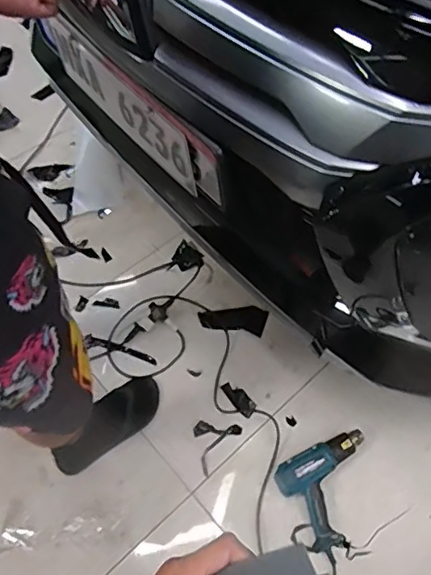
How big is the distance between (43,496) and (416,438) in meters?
0.94

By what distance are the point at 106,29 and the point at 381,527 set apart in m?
1.20

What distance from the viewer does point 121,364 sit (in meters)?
1.56

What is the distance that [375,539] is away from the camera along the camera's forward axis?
49.57 inches

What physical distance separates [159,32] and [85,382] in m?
0.52

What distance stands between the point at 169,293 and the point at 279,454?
0.57 m

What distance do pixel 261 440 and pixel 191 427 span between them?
0.609 ft

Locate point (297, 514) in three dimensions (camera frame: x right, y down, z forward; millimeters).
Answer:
(208, 549, 1298)

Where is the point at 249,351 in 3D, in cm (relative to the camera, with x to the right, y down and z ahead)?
(10.9, 17.7, 152.2)

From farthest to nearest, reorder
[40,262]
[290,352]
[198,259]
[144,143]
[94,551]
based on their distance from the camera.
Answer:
[198,259]
[290,352]
[94,551]
[144,143]
[40,262]

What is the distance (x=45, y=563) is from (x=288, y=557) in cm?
113.2

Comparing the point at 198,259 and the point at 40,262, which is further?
the point at 198,259

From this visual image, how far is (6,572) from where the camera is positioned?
4.455 ft

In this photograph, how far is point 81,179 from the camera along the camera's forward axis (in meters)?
1.88

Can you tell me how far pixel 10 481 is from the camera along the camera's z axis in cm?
146.6

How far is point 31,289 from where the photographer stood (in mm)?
664

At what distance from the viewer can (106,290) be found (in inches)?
66.90

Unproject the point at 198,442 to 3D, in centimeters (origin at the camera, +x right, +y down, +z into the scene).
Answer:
(-3.1, 39.7, 142.4)

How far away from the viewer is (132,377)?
5.082 feet

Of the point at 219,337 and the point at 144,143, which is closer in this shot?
the point at 144,143

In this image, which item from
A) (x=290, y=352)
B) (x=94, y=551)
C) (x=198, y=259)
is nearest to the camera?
(x=94, y=551)

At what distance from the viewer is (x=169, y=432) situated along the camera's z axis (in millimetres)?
1450

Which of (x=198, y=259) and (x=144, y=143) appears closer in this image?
(x=144, y=143)
